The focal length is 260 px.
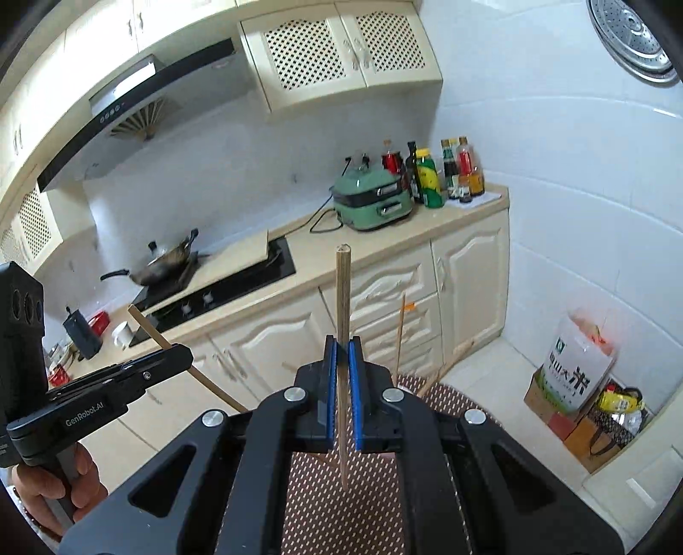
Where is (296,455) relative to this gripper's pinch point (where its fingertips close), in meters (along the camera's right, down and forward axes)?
(-0.078, 0.276, 0.255)

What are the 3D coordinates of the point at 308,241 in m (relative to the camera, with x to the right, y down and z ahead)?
(-0.128, -0.147, 1.042)

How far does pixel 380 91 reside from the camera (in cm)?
93.5

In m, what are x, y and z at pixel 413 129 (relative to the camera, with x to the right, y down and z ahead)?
(0.377, -0.773, 1.178)

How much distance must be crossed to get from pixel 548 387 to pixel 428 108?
1324 mm

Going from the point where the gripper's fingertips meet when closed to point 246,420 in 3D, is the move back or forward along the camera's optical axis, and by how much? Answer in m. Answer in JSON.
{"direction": "back", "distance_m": 0.058}

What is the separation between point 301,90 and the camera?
2.446 feet

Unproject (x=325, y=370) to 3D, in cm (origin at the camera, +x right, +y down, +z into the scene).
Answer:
(-0.6, 3.4, 9.3)

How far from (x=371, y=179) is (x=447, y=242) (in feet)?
1.117

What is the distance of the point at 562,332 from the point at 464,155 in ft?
2.450

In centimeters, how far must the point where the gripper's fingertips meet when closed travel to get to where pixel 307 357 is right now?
81.1

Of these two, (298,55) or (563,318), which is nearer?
(563,318)

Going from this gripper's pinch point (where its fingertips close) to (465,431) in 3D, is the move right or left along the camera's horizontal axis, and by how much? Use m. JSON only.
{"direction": "right", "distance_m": 0.035}

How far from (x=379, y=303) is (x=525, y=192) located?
0.689 metres

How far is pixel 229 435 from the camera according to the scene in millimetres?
63

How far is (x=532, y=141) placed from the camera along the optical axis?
61.1 cm

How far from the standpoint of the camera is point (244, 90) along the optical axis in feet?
2.915

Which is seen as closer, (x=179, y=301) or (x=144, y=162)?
(x=179, y=301)

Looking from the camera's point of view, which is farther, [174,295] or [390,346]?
[390,346]

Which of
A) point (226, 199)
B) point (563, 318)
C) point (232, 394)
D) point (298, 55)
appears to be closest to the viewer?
point (563, 318)

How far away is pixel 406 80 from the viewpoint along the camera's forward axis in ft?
2.642

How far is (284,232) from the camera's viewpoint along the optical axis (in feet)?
3.999

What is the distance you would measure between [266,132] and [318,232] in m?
0.535

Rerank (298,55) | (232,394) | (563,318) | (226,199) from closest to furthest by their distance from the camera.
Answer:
(563,318)
(298,55)
(232,394)
(226,199)

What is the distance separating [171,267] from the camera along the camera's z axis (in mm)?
849

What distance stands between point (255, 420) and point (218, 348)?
833 millimetres

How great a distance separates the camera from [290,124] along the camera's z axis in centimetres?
105.0
